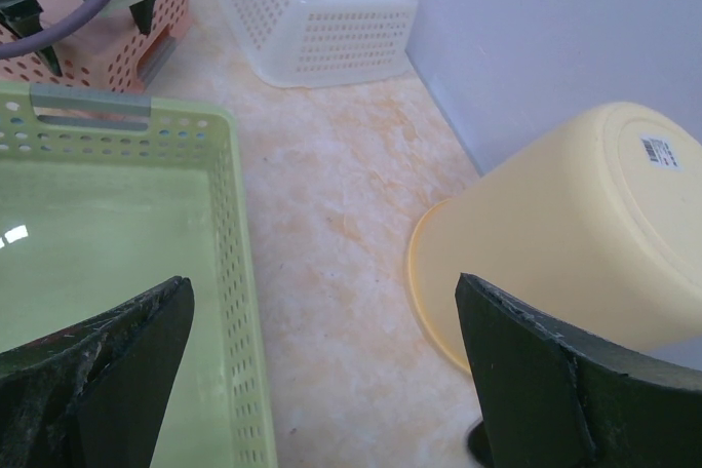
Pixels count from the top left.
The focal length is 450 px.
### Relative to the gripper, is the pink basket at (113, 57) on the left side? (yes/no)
yes

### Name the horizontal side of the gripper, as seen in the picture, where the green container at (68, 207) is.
left

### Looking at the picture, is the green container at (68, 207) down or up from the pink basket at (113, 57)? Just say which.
down

